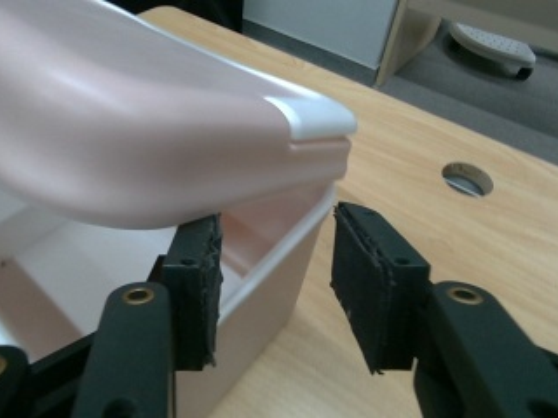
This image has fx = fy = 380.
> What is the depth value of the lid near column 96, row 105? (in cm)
7.5
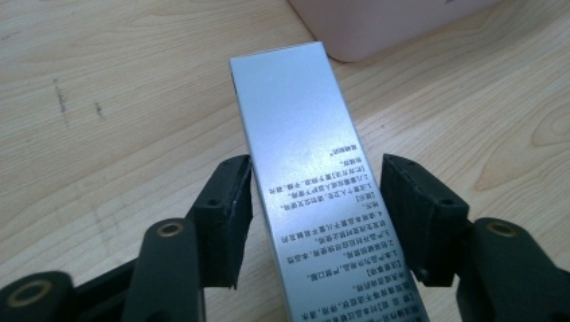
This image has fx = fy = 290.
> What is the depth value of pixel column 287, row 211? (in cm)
8.1
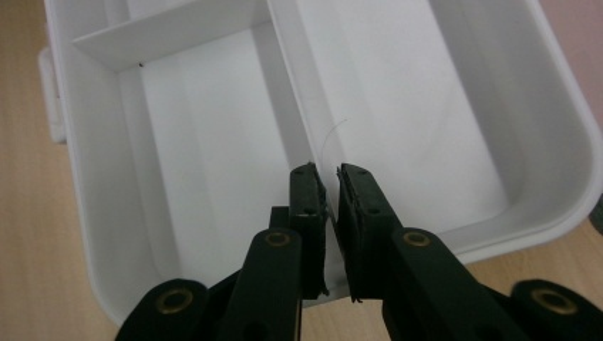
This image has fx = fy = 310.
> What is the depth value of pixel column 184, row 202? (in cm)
20.8
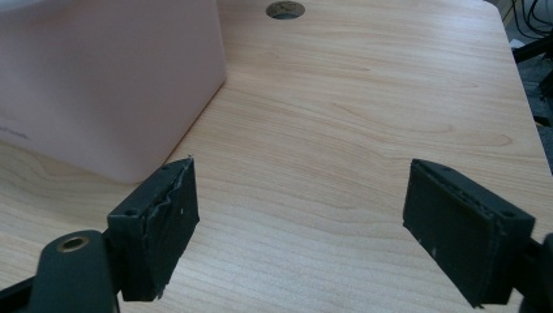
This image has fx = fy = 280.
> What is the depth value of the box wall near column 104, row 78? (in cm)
15.2
